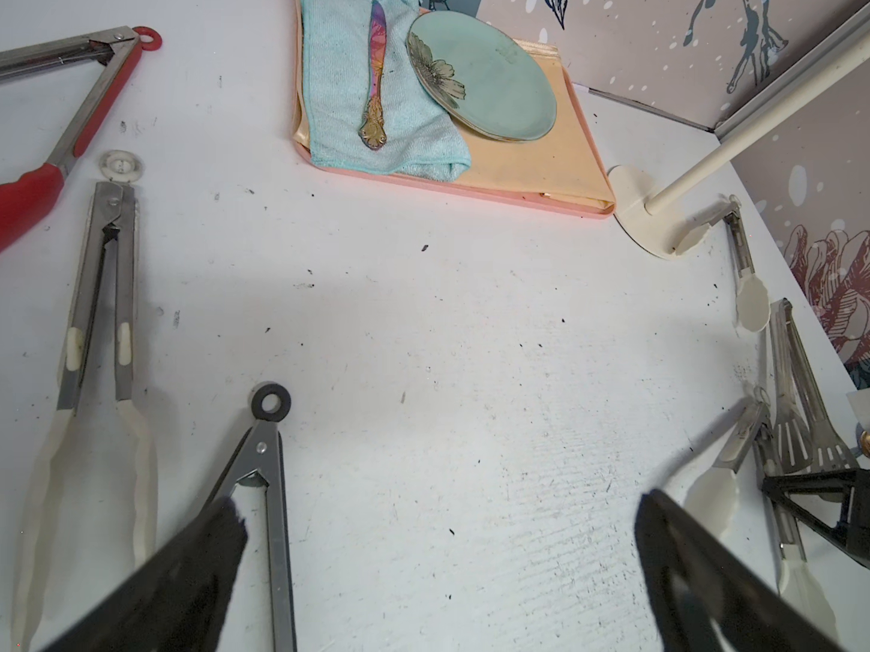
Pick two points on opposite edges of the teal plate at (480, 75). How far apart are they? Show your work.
Physical size ~ 19.7 cm
Edges: (417, 19), (545, 134)
Size in the image = sqrt((545 - 417)**2 + (134 - 19)**2) = 172 px
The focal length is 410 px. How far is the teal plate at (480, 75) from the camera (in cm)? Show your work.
Distance = focal length * physical size / size in the image = 410 * 19.7 / 172 = 47.0 cm
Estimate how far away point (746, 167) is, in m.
0.78
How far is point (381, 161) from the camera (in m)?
0.37
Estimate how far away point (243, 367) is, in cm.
26.4
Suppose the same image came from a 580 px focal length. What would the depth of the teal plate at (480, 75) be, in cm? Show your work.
Distance = focal length * physical size / size in the image = 580 * 19.7 / 172 = 66.4 cm
